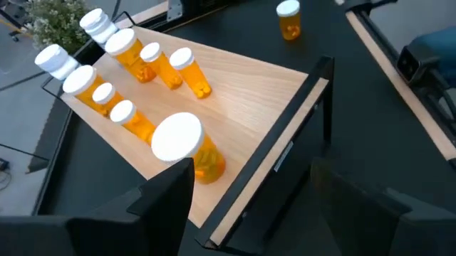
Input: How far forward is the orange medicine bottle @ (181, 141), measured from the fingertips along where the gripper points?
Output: 7.1 centimetres
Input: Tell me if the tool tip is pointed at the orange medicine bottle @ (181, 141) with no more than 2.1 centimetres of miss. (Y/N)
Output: N
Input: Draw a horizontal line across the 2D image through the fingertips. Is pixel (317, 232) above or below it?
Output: below
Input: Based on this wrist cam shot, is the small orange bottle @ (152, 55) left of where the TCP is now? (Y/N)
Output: Y
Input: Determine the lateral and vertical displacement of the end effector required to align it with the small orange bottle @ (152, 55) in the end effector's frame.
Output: 10.1 centimetres left / 4.6 centimetres up
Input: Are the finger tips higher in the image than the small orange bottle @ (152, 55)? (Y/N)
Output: N
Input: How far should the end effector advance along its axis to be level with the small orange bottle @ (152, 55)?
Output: 18.7 centimetres
